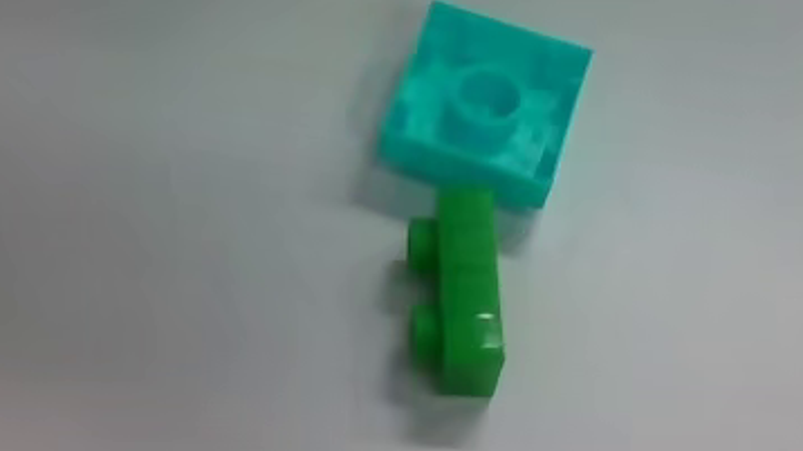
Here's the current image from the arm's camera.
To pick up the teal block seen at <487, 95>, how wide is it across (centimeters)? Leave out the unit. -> 3.1
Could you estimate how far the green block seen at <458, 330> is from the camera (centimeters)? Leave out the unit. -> 21.3
